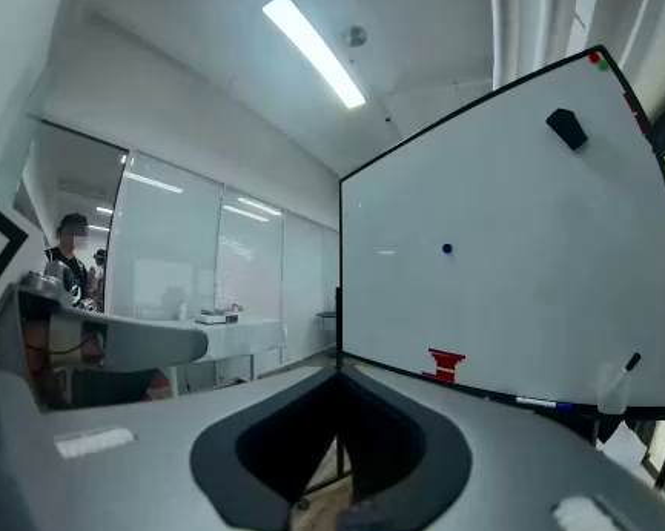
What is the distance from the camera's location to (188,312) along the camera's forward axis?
222.5 centimetres

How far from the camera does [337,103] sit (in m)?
2.479

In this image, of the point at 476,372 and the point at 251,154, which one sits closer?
the point at 476,372

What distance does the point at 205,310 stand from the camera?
7.148 ft

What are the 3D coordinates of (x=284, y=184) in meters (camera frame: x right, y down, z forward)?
(-0.721, -1.210, 3.335)

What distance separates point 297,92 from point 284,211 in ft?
5.458

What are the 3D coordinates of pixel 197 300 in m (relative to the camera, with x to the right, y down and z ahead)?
(-1.467, 0.385, 2.324)

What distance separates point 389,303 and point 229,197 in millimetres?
2505

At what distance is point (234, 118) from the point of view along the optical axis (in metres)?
2.515

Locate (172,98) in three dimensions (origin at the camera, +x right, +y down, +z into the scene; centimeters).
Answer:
(-173.9, -177.2, 187.1)

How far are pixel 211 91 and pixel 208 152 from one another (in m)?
0.808

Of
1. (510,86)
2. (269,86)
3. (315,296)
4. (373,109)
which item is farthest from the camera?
(315,296)

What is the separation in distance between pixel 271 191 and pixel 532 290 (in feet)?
10.456

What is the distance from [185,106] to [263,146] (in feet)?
3.806

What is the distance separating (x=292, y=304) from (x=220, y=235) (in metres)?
1.562

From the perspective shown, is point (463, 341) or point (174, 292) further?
point (174, 292)

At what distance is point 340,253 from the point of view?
120.9 centimetres

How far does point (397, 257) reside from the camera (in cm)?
89.1

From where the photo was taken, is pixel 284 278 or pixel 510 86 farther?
pixel 284 278

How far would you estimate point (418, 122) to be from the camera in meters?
2.455

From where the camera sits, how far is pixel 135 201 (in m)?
1.789

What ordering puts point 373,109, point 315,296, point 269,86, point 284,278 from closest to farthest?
point 269,86 → point 373,109 → point 284,278 → point 315,296

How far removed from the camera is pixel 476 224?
2.059 feet
